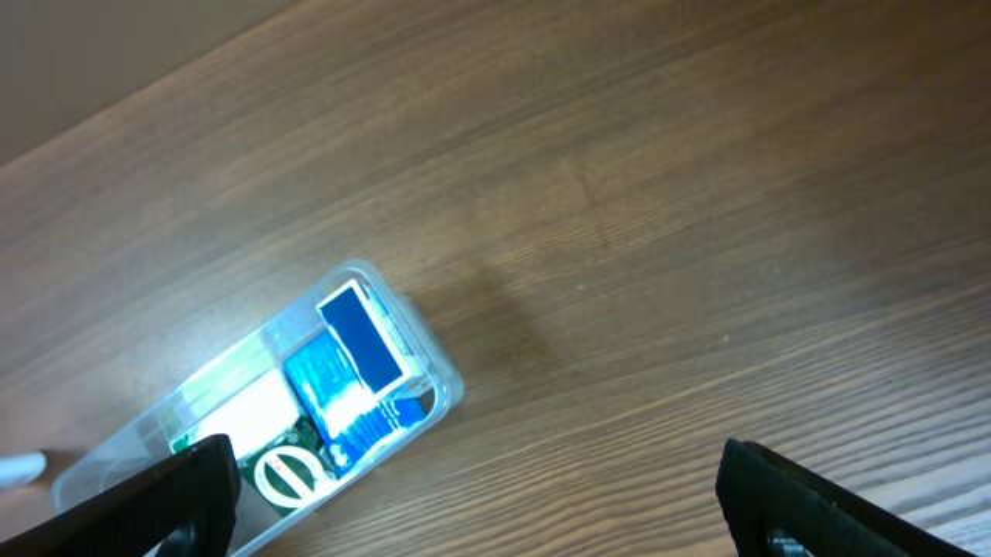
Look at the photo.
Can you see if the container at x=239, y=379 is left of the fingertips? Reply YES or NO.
YES

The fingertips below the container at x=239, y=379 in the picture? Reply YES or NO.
YES

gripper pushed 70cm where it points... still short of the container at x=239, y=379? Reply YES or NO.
NO

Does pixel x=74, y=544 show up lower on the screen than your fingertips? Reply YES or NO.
YES

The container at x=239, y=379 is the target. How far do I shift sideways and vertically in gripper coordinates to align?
left by 24.0cm, down by 21.3cm

